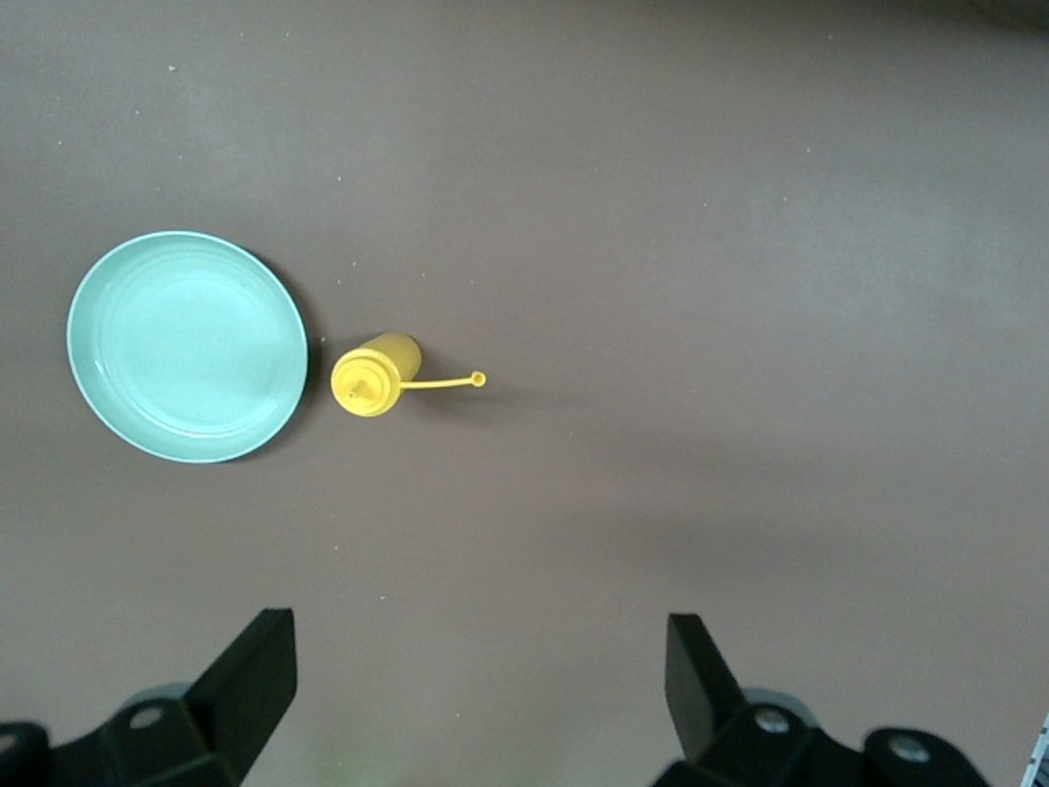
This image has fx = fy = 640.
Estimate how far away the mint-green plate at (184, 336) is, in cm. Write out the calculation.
Actual span: about 19.7 cm
Edges: (68, 346), (305, 346)
Span in pixels = 305 - 68 = 237 px
Distance from the camera = focal length * actual span / span in pixels = 640 * 19.7 / 237 = 53.2 cm
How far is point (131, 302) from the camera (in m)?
0.540
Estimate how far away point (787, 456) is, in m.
0.611
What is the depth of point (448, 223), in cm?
54.9
